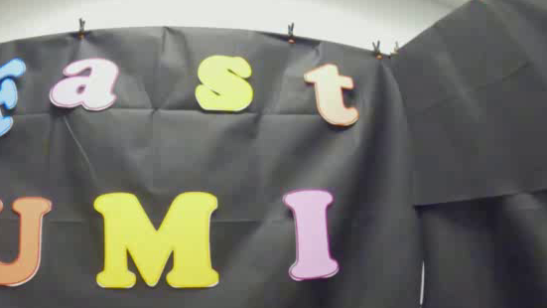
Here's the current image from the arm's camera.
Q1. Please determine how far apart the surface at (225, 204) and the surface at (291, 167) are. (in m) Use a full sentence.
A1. The distance from the surface at (225, 204) to the surface at (291, 167) is 0.245 meters.

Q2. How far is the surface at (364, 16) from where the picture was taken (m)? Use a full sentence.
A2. The depth of the surface at (364, 16) is 1.389 meters.

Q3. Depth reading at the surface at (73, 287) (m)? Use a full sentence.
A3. Looking through the camera, the surface at (73, 287) is about 0.652 meters away.

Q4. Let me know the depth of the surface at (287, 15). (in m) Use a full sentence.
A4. The distance from the camera to the surface at (287, 15) is 1.249 meters.

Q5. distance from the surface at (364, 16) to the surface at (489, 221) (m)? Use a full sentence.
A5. The estimated distance from the surface at (489, 221) to the surface at (364, 16) is 1.180 meters.

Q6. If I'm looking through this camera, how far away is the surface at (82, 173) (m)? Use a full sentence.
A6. Relative to the camera, the surface at (82, 173) sits at a depth of 0.782 meters.

